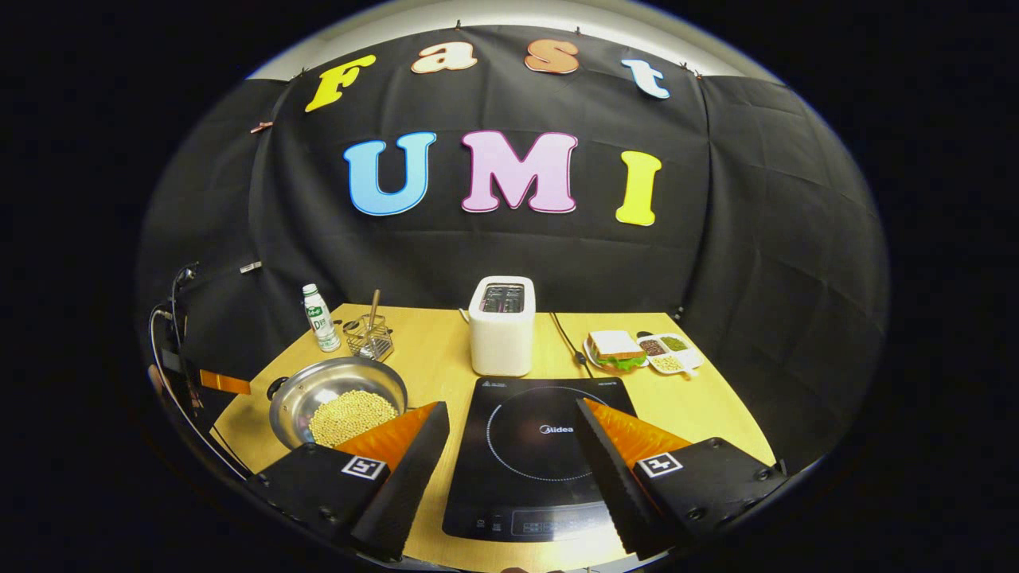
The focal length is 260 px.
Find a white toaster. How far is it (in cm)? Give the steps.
Pixel: (500, 311)
Edge pixels: (469, 326), (533, 326)
Span in the image = 533 − 469 = 64 px
Real span ≈ 11.8 cm
Depth = focal length × real span / span in the image = 260 × 11.8 / 64 = 47.9 cm
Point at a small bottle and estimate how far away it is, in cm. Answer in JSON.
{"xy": [316, 311], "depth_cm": 48.1}
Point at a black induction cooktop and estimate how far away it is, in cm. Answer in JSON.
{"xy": [525, 468], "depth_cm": 25.8}
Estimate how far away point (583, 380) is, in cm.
43.3
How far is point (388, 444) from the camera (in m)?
0.086
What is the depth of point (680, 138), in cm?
64.4
